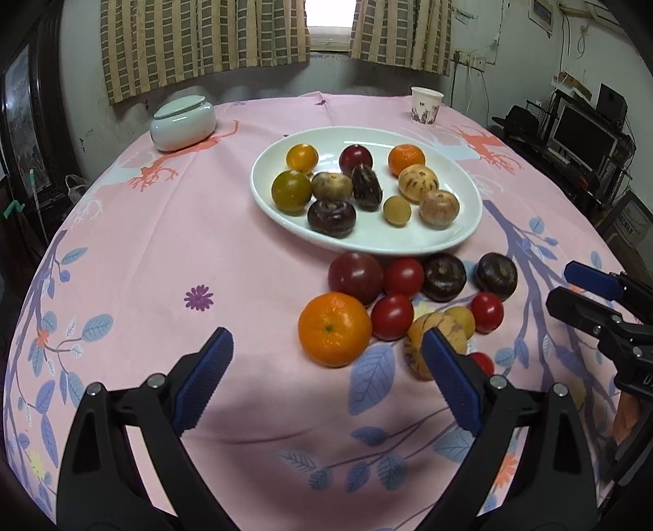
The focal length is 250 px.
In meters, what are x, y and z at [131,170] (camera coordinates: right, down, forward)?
(-0.347, -0.158, 0.326)

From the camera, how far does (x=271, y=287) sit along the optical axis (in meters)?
0.19

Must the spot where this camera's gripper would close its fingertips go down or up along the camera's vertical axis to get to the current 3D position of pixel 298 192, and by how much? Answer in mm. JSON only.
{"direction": "up", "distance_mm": 95}

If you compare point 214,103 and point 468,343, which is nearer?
point 468,343

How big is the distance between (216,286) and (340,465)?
0.16 metres

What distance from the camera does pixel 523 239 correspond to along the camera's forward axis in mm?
241

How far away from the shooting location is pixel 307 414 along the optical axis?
0.424 ft

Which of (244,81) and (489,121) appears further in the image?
(489,121)

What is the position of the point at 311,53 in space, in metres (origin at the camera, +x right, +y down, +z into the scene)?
(-0.062, -0.870, 0.796)

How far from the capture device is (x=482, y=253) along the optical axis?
0.734 feet

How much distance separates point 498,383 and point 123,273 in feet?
0.95

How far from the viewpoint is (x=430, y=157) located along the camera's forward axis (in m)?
0.31

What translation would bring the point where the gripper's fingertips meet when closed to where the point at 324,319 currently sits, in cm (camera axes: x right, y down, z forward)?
(-0.1, -0.1, 0.7)

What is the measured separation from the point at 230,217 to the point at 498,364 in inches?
10.98

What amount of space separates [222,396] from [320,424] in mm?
64

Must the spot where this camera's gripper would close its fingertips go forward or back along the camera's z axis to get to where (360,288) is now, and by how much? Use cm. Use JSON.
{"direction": "forward", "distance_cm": 3.1}

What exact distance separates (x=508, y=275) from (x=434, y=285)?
0.08m

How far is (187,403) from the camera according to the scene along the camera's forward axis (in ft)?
0.21

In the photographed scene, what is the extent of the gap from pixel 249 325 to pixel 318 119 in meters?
0.42

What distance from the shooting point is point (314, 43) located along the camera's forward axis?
0.76 meters

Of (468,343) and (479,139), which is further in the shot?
(479,139)

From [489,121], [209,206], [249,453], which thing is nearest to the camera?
[249,453]

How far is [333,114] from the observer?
459 millimetres

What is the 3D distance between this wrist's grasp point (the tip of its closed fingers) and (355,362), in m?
0.04

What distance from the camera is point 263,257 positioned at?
211 millimetres

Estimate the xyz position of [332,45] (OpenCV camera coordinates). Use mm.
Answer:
(26, -909, 778)

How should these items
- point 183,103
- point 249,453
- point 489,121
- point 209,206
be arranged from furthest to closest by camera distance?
point 489,121, point 183,103, point 209,206, point 249,453
